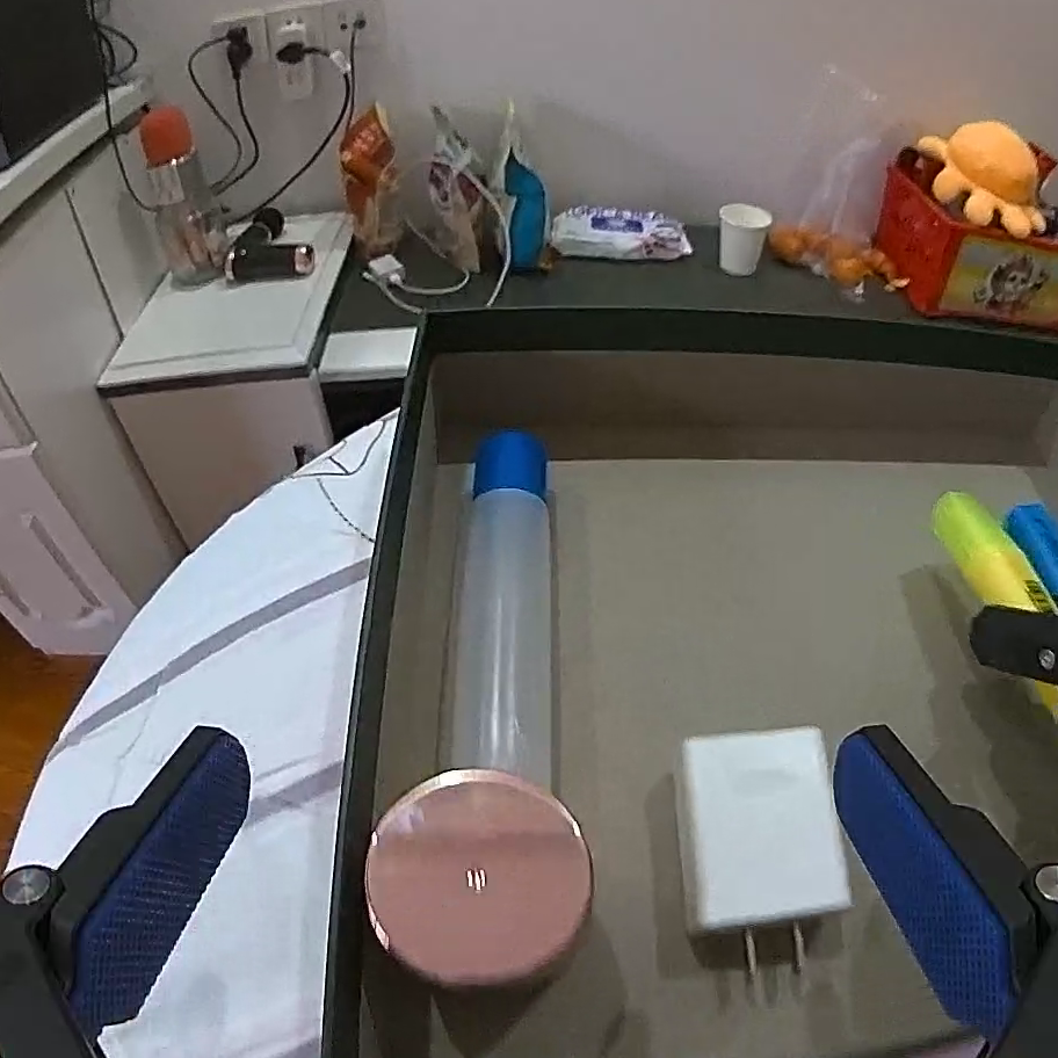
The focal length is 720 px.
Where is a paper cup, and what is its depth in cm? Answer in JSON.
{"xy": [745, 237], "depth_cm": 89.7}
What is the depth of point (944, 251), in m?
0.821
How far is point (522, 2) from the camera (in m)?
0.772
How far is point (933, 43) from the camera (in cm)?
76.4
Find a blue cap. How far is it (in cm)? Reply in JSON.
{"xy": [511, 465], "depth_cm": 23.2}
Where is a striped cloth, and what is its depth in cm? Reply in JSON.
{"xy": [205, 646], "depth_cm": 21.7}
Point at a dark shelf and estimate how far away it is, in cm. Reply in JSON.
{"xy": [669, 275], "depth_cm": 93.2}
